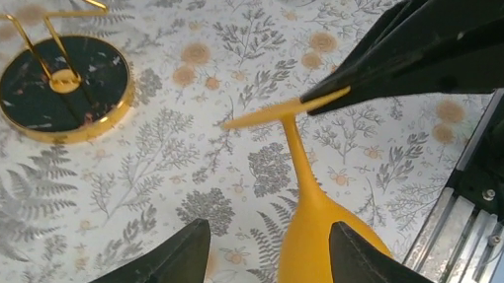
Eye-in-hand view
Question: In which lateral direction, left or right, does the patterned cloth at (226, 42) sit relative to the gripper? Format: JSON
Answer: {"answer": "left"}

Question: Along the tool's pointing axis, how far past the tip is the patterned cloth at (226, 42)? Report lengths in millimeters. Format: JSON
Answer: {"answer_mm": 412}

